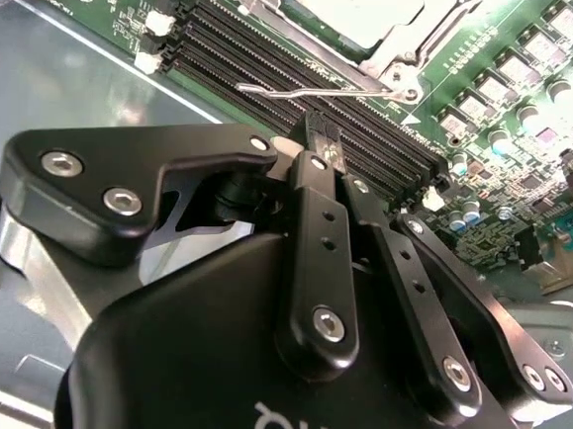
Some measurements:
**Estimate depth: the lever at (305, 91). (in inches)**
7.2 inches

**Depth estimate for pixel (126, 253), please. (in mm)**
73 millimeters

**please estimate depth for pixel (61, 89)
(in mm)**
165 millimeters

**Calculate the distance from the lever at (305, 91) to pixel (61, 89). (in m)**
0.107 meters

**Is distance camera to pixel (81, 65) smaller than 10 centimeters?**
No

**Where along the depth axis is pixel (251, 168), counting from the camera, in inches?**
4.5 inches

